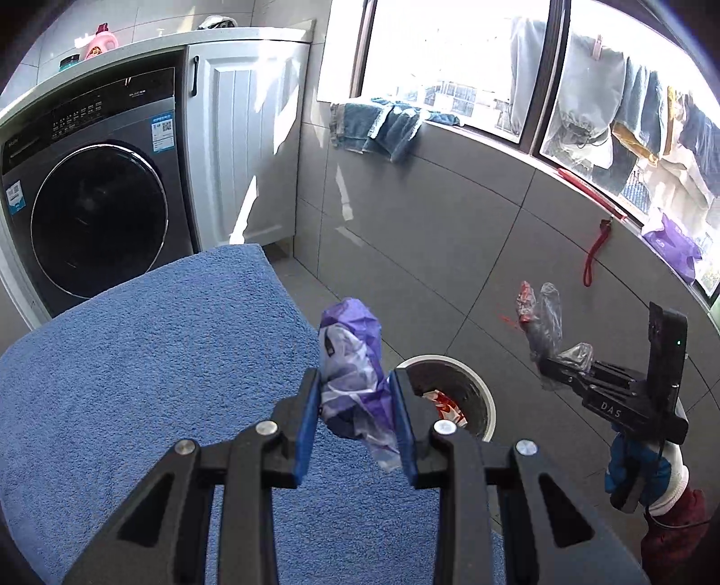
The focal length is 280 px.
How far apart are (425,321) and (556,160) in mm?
565

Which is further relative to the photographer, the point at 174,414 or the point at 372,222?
the point at 372,222

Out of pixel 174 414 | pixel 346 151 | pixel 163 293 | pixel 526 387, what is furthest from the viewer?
pixel 346 151

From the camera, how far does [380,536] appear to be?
17.5 cm

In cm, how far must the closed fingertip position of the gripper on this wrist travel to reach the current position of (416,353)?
75.1

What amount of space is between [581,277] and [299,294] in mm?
929

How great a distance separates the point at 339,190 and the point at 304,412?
82.8cm

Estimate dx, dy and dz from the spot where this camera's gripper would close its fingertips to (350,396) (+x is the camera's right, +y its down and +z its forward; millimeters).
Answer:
(-2, 2, -25)

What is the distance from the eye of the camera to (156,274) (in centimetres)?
35.3

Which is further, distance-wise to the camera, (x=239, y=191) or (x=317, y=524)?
(x=239, y=191)

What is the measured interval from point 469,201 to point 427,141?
16.7 centimetres

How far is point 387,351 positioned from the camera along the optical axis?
0.923m

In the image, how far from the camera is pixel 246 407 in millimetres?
248

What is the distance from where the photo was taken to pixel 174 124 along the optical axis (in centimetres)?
51.7

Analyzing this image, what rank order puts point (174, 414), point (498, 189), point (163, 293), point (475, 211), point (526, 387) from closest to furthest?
point (174, 414) < point (163, 293) < point (498, 189) < point (475, 211) < point (526, 387)

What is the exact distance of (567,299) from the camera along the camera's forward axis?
423 mm

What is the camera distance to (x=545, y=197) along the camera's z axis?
388mm

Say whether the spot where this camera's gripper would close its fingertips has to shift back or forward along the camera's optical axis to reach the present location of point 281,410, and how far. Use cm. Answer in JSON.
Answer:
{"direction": "back", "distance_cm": 4.6}

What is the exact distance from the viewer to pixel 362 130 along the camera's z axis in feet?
2.070

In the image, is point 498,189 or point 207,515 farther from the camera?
point 498,189

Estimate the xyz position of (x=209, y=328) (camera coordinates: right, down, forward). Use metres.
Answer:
(-0.181, 0.031, 0.306)

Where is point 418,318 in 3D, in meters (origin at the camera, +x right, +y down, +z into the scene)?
(0.180, 0.044, 0.784)

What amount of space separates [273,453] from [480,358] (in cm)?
69.0

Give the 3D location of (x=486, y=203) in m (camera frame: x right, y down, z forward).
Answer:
(0.262, -0.201, 0.488)

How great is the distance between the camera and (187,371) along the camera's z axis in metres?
0.261

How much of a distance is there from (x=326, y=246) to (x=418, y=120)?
584 mm

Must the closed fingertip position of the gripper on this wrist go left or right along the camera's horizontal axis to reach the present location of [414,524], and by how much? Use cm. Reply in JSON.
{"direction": "right", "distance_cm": 5.2}
